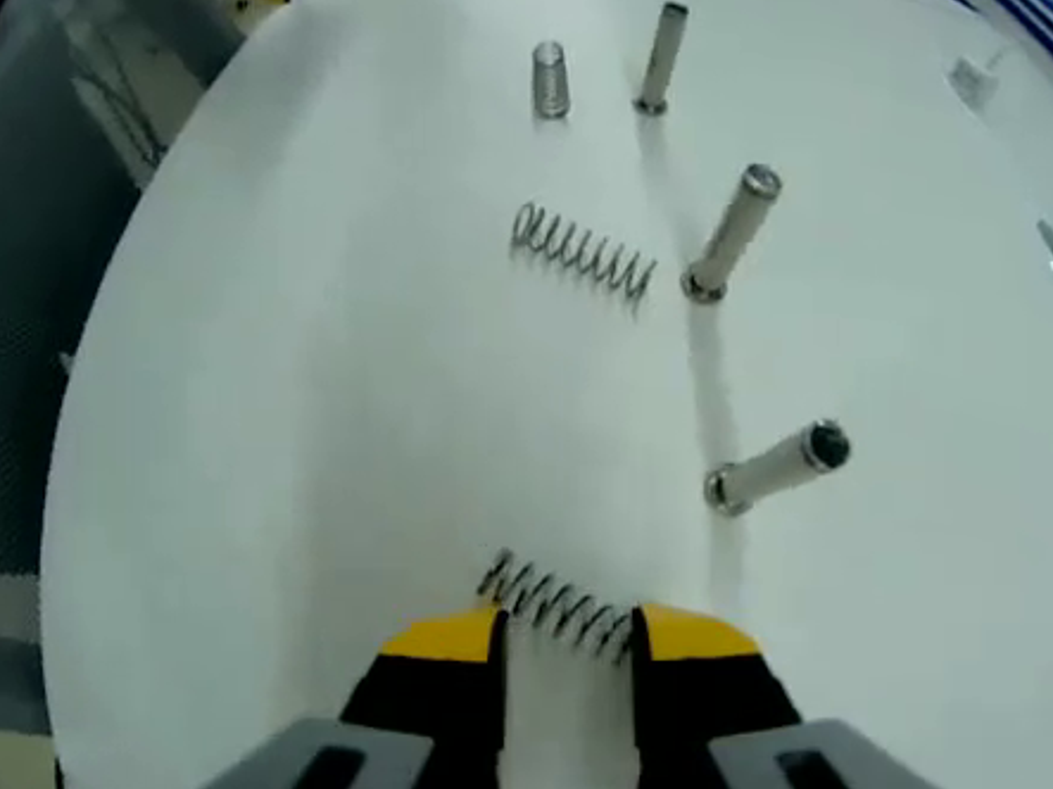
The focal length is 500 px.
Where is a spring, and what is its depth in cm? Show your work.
Pixel: (540, 231)
Opposite edges: (514, 220), (647, 283)
Apparent size = √((647 - 514)² + (283 - 220)²) = 147 px
Real size ≈ 5.6 cm
Distance = focal length × real size / apparent size = 500 × 5.6 / 147 = 19.0 cm
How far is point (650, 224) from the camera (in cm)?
18.8
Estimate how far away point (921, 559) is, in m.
0.145
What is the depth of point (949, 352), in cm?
18.3
